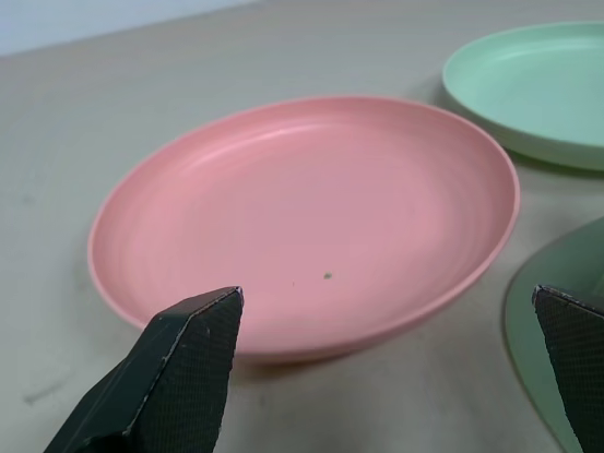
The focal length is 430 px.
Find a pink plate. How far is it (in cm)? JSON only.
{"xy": [355, 212], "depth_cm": 22.1}
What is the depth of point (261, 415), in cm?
14.8
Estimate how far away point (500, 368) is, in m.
0.152
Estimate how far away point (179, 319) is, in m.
0.076
